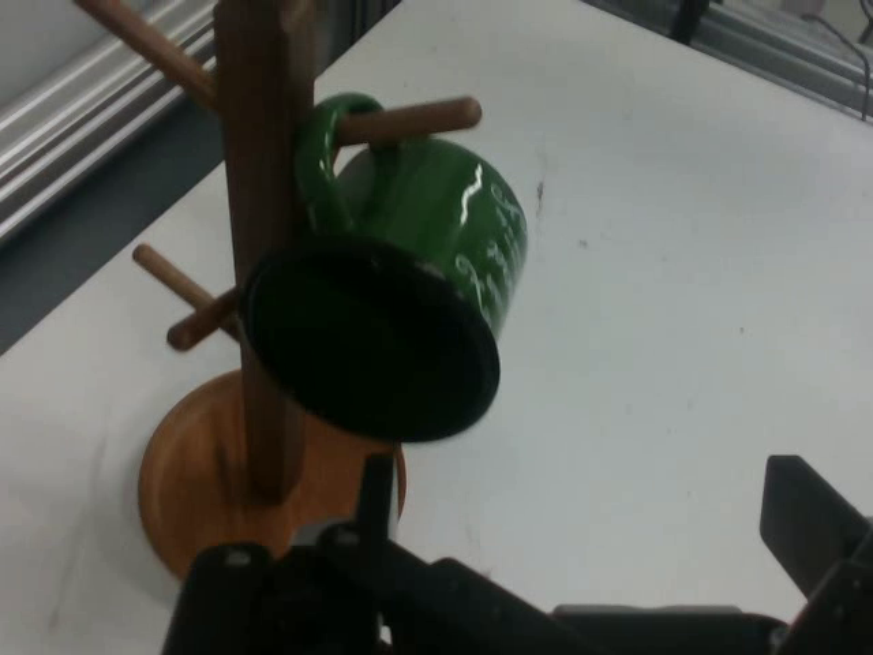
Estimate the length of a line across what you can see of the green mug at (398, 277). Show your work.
Physical size ≈ 7.3 cm
Endpoints: (297, 241), (505, 315)
Size in pixels = sqrt((505 - 297)^2 + (315 - 241)^2) = 221 px
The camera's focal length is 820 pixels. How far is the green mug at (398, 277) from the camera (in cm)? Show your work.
Distance = focal length * physical size / size in pixels = 820 * 7.3 / 221 = 27.1 cm
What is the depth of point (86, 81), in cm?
72.2
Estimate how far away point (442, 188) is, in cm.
27.8
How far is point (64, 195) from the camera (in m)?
0.741
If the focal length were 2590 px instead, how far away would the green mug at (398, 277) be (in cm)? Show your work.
Distance = focal length * physical size / size in pixels = 2590 * 7.3 / 221 = 85.6 cm
